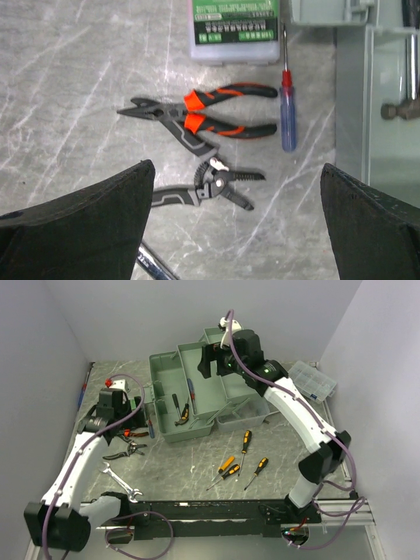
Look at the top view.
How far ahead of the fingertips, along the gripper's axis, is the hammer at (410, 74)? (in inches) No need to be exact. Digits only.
6
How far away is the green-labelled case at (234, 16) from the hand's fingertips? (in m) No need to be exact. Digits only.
0.16
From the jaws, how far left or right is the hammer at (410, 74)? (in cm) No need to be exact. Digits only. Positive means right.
18
